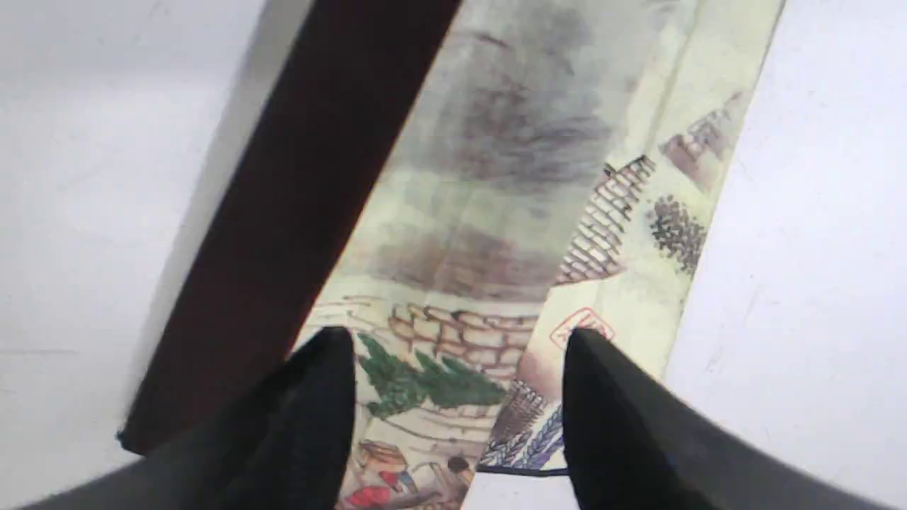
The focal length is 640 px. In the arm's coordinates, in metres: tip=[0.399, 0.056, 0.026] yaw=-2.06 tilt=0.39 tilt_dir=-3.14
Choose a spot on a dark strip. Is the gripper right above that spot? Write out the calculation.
Dark strip: at (366, 44)
Spot straight below the gripper: (447, 328)
Offset right in the picture ≈ -0.011 m
Offset up in the picture ≈ 0.054 m
Picture right, in the arm's axes = (cos(yaw), sin(yaw)) = (cos(-2.06), sin(-2.06)) = (-0.470, -0.883)
Picture up, in the arm's axes = (-sin(yaw), cos(yaw)) = (0.883, -0.470)
Move = offset right × picture right + offset up × picture up = -0.011 × (-0.470, -0.883) + 0.054 × (0.883, -0.470) = (0.053, -0.016) m
Goal = tip + move = (0.399, 0.056) + (0.053, -0.016) = (0.452, 0.040) m
Length of the move = √(0.053² + (-0.016)²) = 0.055 m
Lined up (within 0.02 m)? 0.055 ≥ 0.02, so no
